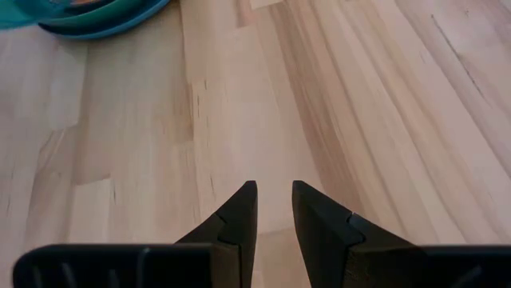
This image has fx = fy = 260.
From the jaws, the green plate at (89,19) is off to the left as seen in the photo.
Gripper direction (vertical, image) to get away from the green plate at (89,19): down.
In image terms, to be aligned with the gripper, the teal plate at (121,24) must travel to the right.
